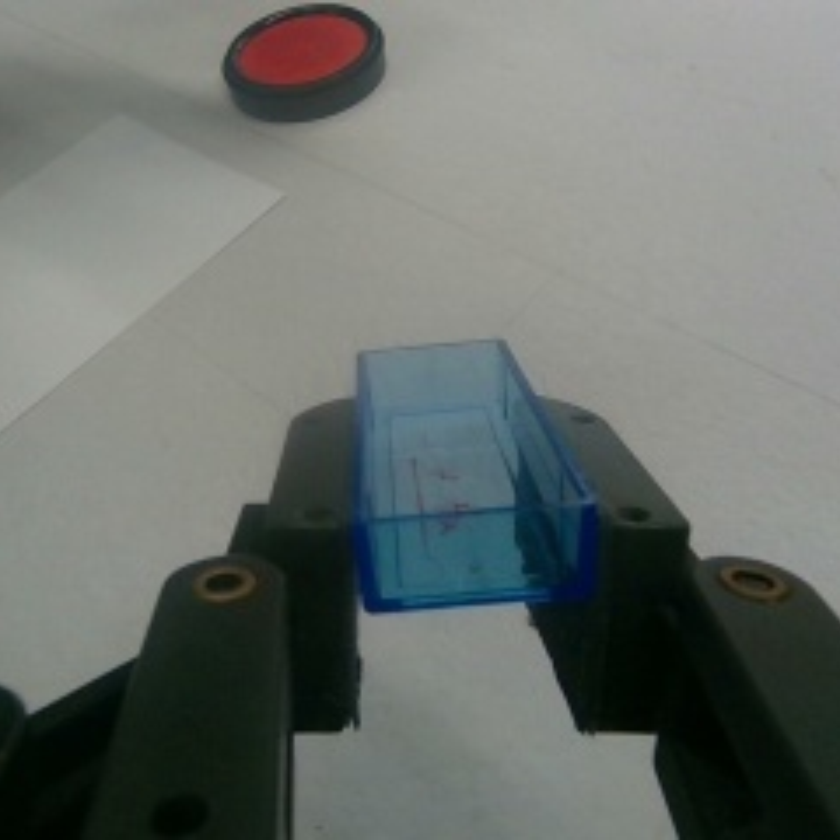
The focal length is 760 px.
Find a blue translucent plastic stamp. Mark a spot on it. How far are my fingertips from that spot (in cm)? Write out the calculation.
Where the fingertips would meet: pixel (433, 463), depth ≈ 11.2 cm
Blue translucent plastic stamp: pixel (474, 505), depth ≈ 8.2 cm
Forward = object depth - fingertip depth = 8.2 - 11.2 = -3.0 cm
Right of the fingertips ≈ 0.2 cm
Down from the fingertips ≈ 0.3 cm
Total distance = √(forward² + right² + down²) = √((-3.0)² + 0.2² + 0.3²) = 3.0 cm
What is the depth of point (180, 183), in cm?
29.6
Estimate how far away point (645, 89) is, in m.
0.29
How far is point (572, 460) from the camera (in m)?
0.08
